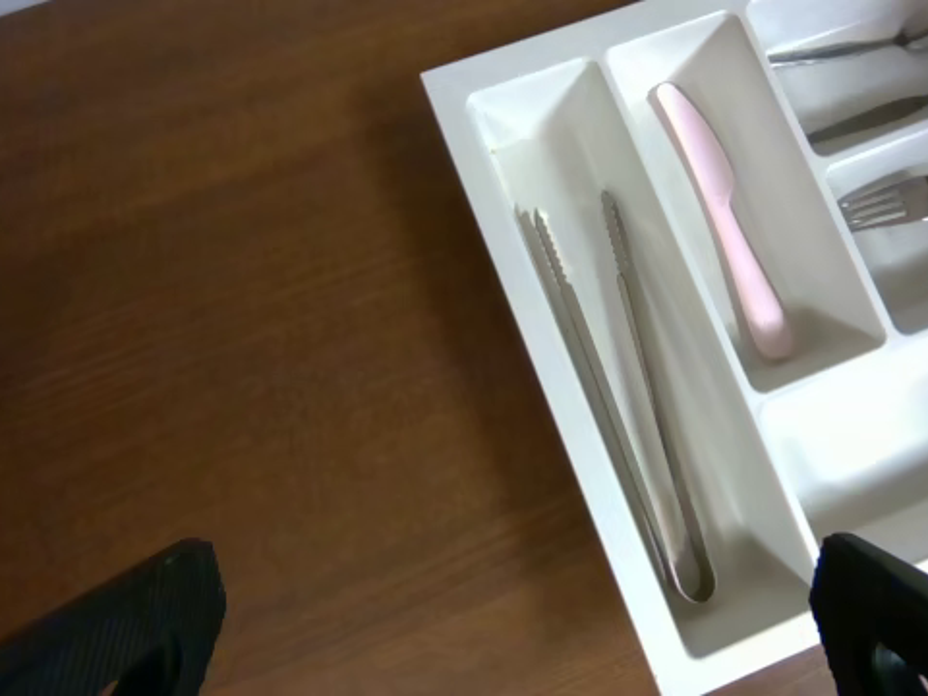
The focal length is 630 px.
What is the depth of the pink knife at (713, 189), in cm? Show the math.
Real span: about 17.5 cm
Endpoints: (668, 82), (785, 356)
Apparent span = sqrt((785 - 668)^2 + (356 - 82)^2) = 298 px
Depth = focal length * real span / apparent span = 630 * 17.5 / 298 = 37.0 cm
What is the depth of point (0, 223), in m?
0.358
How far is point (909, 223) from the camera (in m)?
0.372
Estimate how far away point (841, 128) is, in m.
0.383
